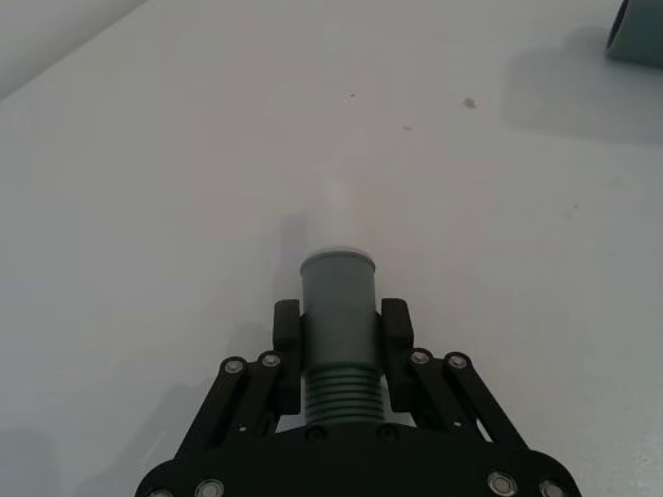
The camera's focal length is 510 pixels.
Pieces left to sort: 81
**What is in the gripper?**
The gripper is holding a grey-green cylindrical piece with a ridged, thread-like section near its base.

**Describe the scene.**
A black two-jaw gripper holds a grey-green cylinder over a plain, pale surface. Part of another grey-green, tube-like object shows at the top right corner. The surface has a few small specks and some soft shadows.

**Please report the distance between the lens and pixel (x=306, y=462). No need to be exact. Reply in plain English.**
The estimated depth of pixel (x=306, y=462) from the camera is 0.10 m.

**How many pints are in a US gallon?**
There are 8 pints in a US gallon.

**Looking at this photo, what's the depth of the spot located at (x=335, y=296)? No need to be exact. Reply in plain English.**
From the viewpoint of this photo, the spot located at (x=335, y=296) is 0.16 m away.

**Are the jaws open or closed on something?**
The jaws are closed on an object between them.

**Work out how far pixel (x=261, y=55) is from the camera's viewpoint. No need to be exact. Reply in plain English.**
In this image, the depth of pixel (x=261, y=55) is roughly 0.25 m.

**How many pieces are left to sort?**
81 pieces

